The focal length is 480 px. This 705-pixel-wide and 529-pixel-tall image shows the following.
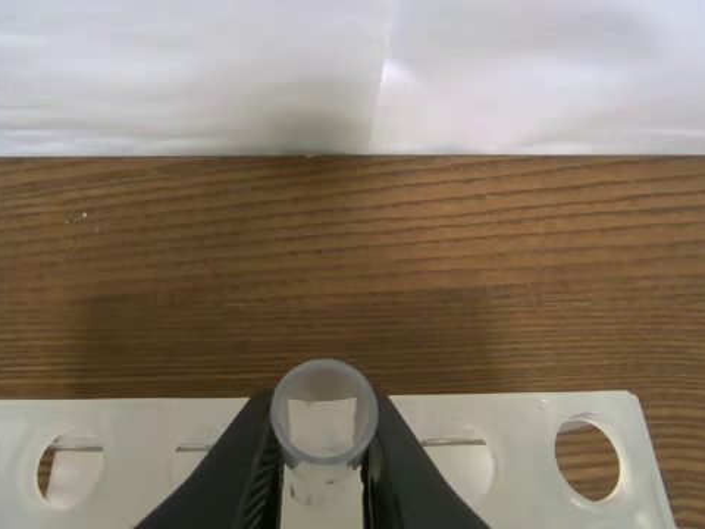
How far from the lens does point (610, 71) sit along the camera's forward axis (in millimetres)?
221

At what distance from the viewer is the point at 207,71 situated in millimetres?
211

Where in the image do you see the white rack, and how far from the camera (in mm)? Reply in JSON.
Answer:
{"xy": [514, 431], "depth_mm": 114}

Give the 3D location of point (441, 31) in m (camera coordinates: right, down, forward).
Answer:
(0.036, -0.095, 0.198)

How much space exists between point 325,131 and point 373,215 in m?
0.050

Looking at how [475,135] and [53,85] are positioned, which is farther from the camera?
[475,135]

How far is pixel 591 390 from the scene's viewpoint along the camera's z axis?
214 mm

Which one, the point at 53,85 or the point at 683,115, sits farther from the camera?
the point at 683,115

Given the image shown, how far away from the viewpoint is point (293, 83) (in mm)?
219

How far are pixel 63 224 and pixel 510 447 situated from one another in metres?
0.229

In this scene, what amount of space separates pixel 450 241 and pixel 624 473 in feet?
0.473

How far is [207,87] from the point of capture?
0.218m

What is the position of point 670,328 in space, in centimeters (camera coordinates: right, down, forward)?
(14.6, 3.0, 22.9)

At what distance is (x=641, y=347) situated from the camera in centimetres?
22.4

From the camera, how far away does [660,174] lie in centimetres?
27.0

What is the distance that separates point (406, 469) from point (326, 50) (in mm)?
182

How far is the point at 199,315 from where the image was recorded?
0.217 m

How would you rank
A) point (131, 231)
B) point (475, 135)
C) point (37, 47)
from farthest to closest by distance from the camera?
1. point (475, 135)
2. point (131, 231)
3. point (37, 47)

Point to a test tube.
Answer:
[322, 412]
